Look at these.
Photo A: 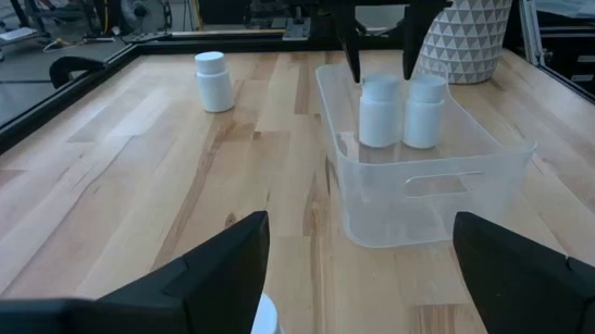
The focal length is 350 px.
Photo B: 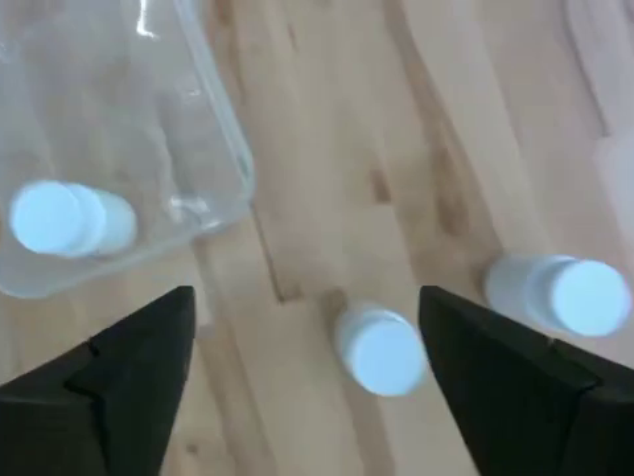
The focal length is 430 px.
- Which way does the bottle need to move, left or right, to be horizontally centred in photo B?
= left
